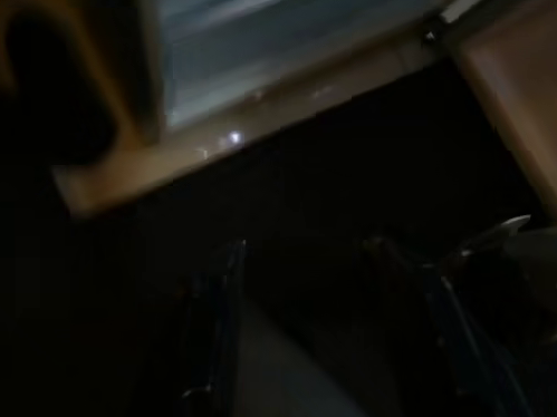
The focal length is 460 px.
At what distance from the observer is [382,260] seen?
0.335 feet

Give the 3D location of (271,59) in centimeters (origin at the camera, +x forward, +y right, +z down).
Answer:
(54.9, -0.8, -18.1)

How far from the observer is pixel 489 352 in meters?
0.071

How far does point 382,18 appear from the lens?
2.059 ft

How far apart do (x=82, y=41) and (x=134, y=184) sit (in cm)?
21.7

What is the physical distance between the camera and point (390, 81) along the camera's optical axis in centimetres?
73.1

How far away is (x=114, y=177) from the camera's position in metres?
0.638

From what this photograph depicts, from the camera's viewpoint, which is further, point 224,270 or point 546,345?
point 546,345

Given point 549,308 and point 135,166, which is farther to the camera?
point 135,166

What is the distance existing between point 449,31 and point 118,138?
0.521 m

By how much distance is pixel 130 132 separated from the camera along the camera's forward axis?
0.648 metres

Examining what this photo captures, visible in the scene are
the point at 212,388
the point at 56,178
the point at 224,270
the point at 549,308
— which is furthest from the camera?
the point at 56,178

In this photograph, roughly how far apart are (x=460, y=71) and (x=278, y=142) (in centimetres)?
31.5

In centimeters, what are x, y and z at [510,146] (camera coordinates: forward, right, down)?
(71.3, 36.7, -9.8)

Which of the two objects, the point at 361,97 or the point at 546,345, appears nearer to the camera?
the point at 546,345

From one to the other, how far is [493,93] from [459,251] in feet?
1.228

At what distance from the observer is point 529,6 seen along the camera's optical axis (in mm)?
562

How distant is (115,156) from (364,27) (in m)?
0.391

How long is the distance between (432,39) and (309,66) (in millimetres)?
235

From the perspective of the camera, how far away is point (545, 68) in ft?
1.989

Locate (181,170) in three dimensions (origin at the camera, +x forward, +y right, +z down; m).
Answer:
(0.657, -0.140, -0.056)

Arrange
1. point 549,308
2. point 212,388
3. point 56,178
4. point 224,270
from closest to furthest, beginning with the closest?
1. point 212,388
2. point 224,270
3. point 549,308
4. point 56,178

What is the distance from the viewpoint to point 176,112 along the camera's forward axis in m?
0.539
